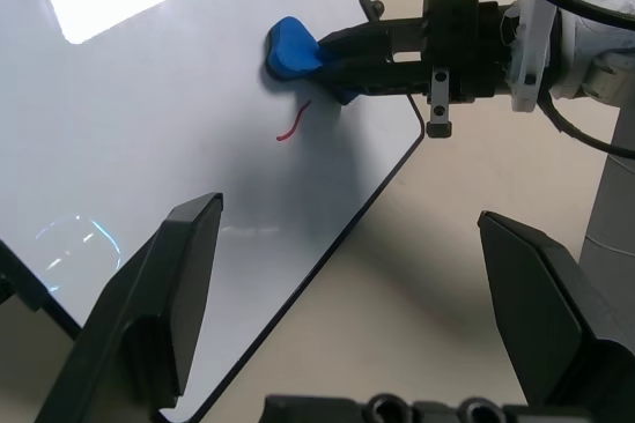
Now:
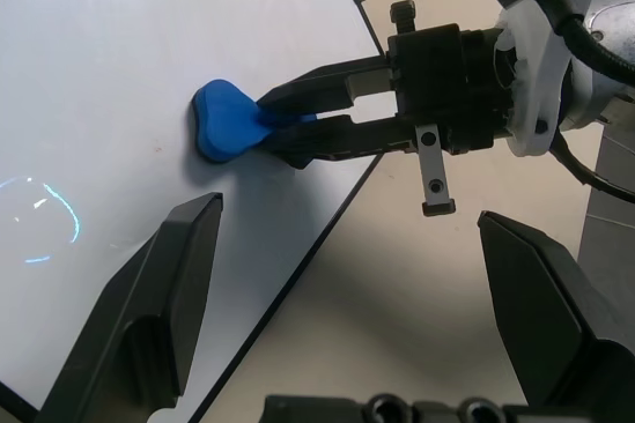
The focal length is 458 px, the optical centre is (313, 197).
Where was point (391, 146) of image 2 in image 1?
moved
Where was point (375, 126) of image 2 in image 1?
moved
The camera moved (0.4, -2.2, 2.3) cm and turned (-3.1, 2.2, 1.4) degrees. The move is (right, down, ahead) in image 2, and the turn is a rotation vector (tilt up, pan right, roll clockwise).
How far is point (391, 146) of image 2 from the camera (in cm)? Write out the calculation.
Match in image 1: it moved, so can't triangulate
Estimated depth ≈ 23.1 cm
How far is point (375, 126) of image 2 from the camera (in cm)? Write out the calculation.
Match in image 1: it moved, so can't triangulate
Estimated depth ≈ 23.1 cm
